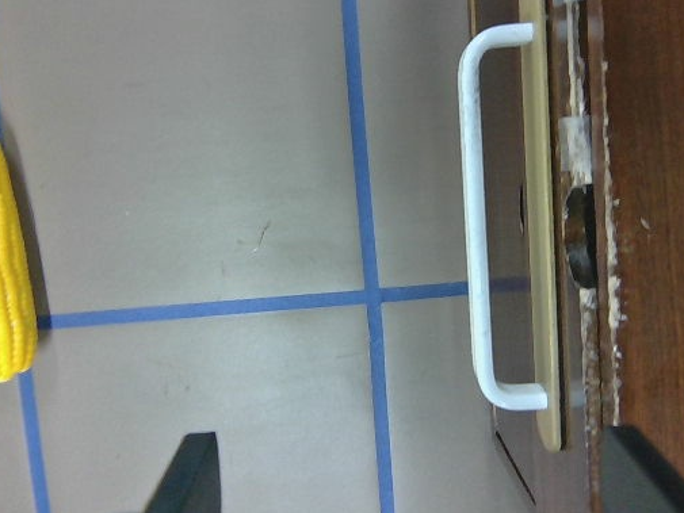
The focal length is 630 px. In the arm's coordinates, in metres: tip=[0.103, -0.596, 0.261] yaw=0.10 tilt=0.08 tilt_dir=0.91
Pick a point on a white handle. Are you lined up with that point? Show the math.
White handle: pixel (508, 397)
Spot straight below the gripper: (356, 280)
Error right in the picture ≈ 0.059 m
Error up in the picture ≈ -0.028 m
Picture right, in the arm's axes = (cos(yaw), sin(yaw)) = (cos(0.10), sin(0.10)) = (0.995, 0.100)
Picture up, in the arm's axes = (-sin(yaw), cos(yaw)) = (-0.100, 0.995)
Move = error right * picture right + error up * picture up = 0.059 * (0.995, 0.100) + (-0.028) * (-0.100, 0.995) = (0.062, -0.022) m
Goal = tip + move = (0.103, -0.596) + (0.062, -0.022) = (0.165, -0.618) m
Length of the move = sqrt(0.062^2 + (-0.022)^2) = 0.066 m
Lined up (within 0.02 m)? 0.066 >= 0.02, so no
